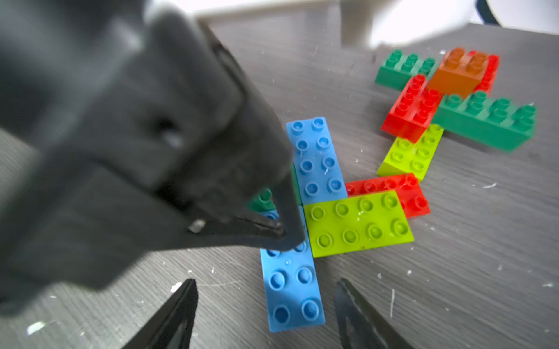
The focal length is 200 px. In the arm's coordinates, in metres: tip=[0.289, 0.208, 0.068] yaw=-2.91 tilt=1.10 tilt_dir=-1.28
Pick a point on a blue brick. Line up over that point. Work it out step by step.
Blue brick: pixel (315, 160)
Going straight down, the gripper lands at: (274, 293)
Offset right in the image: about 0.032 m
Offset up in the image: about 0.080 m
Image right, in the arm's axes = (cos(yaw), sin(yaw)) = (cos(-2.91), sin(-2.91)) = (-0.973, -0.230)
Image up, in the arm's axes = (-sin(yaw), cos(yaw)) = (0.230, -0.973)
Move = offset right * image right + offset up * image up = 0.032 * (-0.973, -0.230) + 0.080 * (0.230, -0.973) = (-0.013, -0.085) m
New position = tip + move = (0.289, 0.208) + (-0.013, -0.085) = (0.276, 0.123) m
Length of the move = sqrt((-0.013)^2 + (-0.085)^2) = 0.086 m
Lined up to begin with (within 0.02 m)? 0.086 >= 0.02, so no
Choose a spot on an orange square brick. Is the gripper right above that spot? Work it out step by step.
Orange square brick: pixel (458, 74)
Going straight down, the gripper lands at: (274, 293)
Offset right in the image: about 0.160 m
Offset up in the image: about 0.148 m
Image right, in the arm's axes = (cos(yaw), sin(yaw)) = (cos(-2.91), sin(-2.91)) = (-0.973, -0.230)
Image up, in the arm's axes = (-sin(yaw), cos(yaw)) = (0.230, -0.973)
Move = offset right * image right + offset up * image up = 0.160 * (-0.973, -0.230) + 0.148 * (0.230, -0.973) = (-0.122, -0.181) m
New position = tip + move = (0.289, 0.208) + (-0.122, -0.181) = (0.167, 0.027) m
Length of the move = sqrt((-0.122)^2 + (-0.181)^2) = 0.218 m
Lined up (within 0.02 m)? 0.218 >= 0.02, so no
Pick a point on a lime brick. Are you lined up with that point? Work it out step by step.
Lime brick: pixel (408, 158)
Going straight down, the gripper lands at: (274, 293)
Offset right in the image: about 0.116 m
Offset up in the image: about 0.097 m
Image right, in the arm's axes = (cos(yaw), sin(yaw)) = (cos(-2.91), sin(-2.91)) = (-0.973, -0.230)
Image up, in the arm's axes = (-sin(yaw), cos(yaw)) = (0.230, -0.973)
Move = offset right * image right + offset up * image up = 0.116 * (-0.973, -0.230) + 0.097 * (0.230, -0.973) = (-0.091, -0.121) m
New position = tip + move = (0.289, 0.208) + (-0.091, -0.121) = (0.198, 0.087) m
Length of the move = sqrt((-0.091)^2 + (-0.121)^2) = 0.151 m
Lined up (within 0.02 m)? 0.151 >= 0.02, so no
